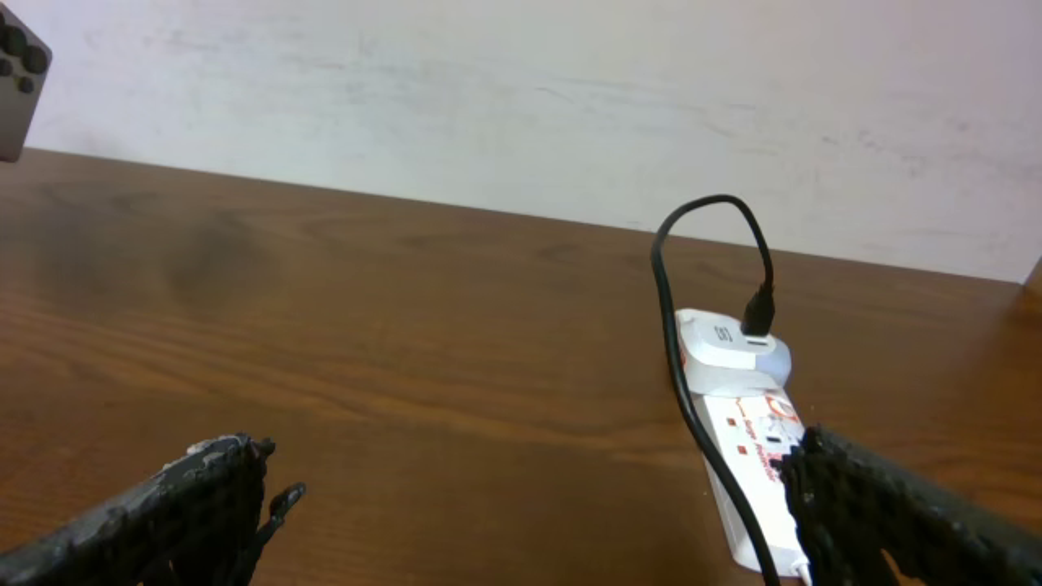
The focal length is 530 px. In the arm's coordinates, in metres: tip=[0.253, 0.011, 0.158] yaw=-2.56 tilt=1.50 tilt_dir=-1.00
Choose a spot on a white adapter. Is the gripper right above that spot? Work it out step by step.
White adapter: pixel (736, 365)
Where the gripper would land: below the picture
Error right in the picture: about 0.149 m
Error up in the picture: about 0.203 m
Picture right, in the arm's axes = (cos(yaw), sin(yaw)) = (cos(-2.56), sin(-2.56)) = (-0.836, -0.549)
Picture up, in the arm's axes = (-sin(yaw), cos(yaw)) = (0.549, -0.836)
Move = error right * picture right + error up * picture up = 0.149 * (-0.836, -0.549) + 0.203 * (0.549, -0.836) = (-0.013, -0.252) m
New position = tip + move = (0.253, 0.011) + (-0.013, -0.252) = (0.240, -0.241) m
Distance to move = sqrt((-0.013)^2 + (-0.252)^2) = 0.252 m
Lined up (within 0.02 m)? 0.252 >= 0.02, so no
